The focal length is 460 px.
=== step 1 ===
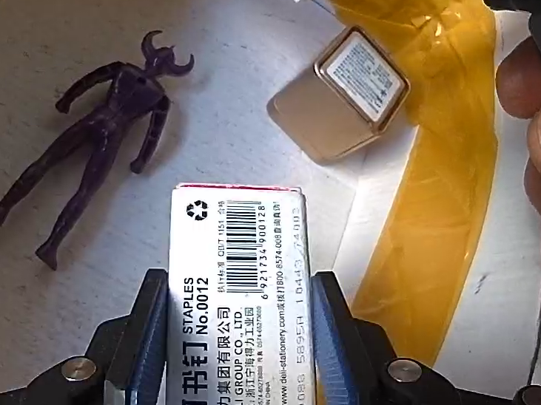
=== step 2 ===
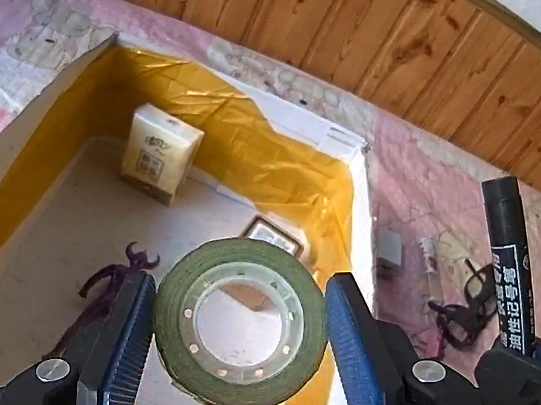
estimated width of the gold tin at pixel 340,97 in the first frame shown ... 4.5 centimetres
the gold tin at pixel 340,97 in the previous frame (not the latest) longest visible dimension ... 6.6 centimetres
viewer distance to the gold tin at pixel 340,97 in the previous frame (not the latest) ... 20.2 centimetres
